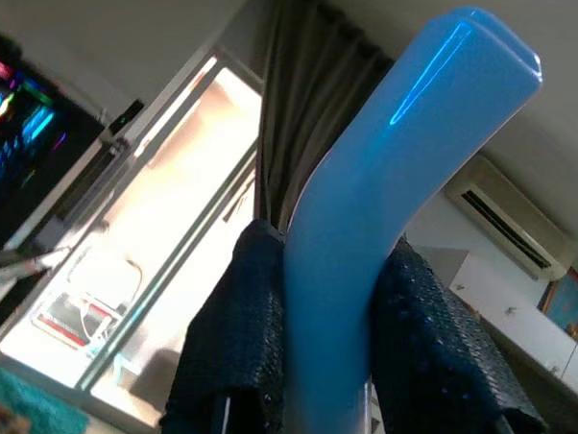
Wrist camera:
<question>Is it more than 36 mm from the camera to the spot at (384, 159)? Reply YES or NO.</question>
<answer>YES</answer>
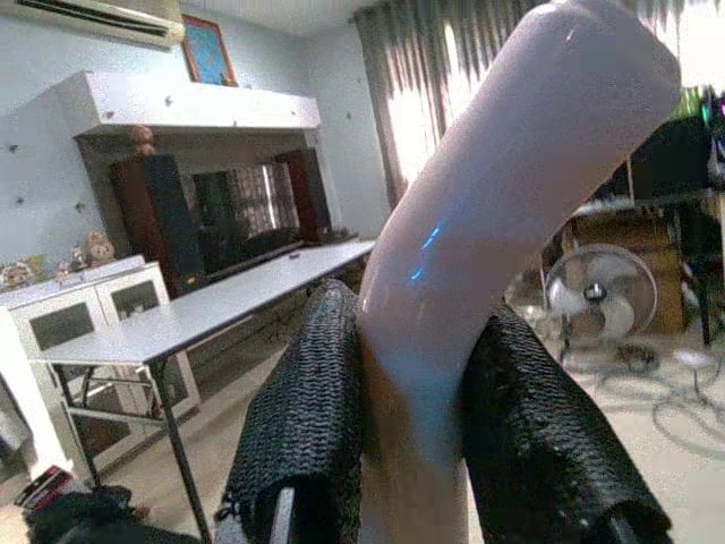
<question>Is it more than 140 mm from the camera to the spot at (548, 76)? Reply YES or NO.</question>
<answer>NO</answer>
